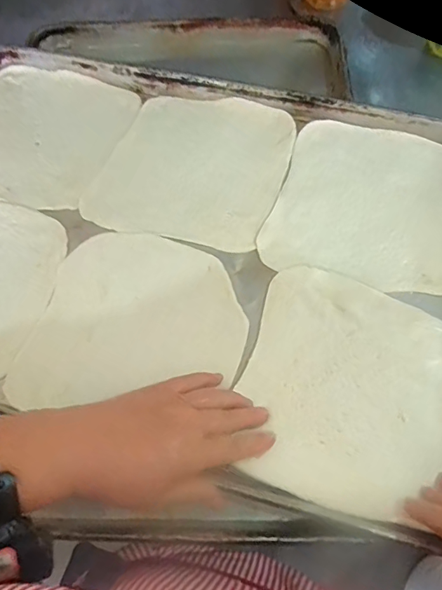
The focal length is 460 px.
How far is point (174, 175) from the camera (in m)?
0.49
